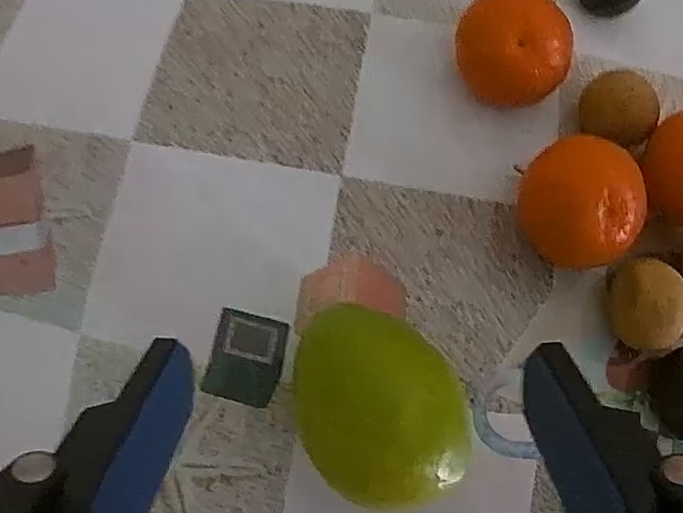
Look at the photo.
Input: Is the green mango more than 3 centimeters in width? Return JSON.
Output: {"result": true}
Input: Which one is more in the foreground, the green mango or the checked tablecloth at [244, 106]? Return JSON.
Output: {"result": "green mango"}
